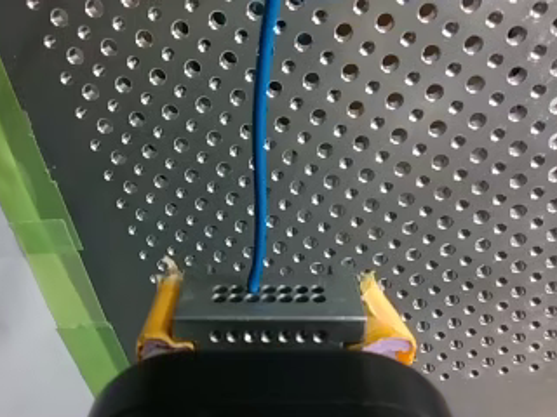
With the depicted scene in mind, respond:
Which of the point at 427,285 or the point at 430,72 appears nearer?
the point at 430,72

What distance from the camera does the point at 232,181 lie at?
31.1 centimetres

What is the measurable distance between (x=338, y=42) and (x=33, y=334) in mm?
308

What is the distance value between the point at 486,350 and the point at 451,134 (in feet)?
0.54

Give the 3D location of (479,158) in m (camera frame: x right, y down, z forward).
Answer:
(0.111, -0.027, 0.297)

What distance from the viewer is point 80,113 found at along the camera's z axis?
0.30 meters

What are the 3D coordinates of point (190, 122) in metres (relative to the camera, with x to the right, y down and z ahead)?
(-0.050, -0.049, 0.296)

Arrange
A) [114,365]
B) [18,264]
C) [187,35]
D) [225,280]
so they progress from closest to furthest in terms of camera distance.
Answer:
[225,280]
[187,35]
[18,264]
[114,365]

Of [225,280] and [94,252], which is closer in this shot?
[225,280]

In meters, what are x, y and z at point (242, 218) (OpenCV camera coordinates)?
(-0.022, 0.006, 0.324)

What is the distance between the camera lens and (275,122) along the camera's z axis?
0.29 m

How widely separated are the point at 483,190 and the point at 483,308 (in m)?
0.09

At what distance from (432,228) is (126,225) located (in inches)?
7.51

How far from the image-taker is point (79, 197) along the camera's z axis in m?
0.32

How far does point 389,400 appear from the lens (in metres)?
0.07

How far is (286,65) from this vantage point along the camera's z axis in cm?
27.9

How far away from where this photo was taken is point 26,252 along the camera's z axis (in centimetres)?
35.0

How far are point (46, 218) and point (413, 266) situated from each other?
23.7 cm

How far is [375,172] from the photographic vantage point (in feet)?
0.99

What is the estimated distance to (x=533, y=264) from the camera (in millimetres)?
327

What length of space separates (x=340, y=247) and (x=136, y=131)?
0.466 feet

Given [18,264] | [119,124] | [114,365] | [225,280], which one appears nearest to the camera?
[225,280]

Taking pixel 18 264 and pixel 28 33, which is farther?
pixel 18 264
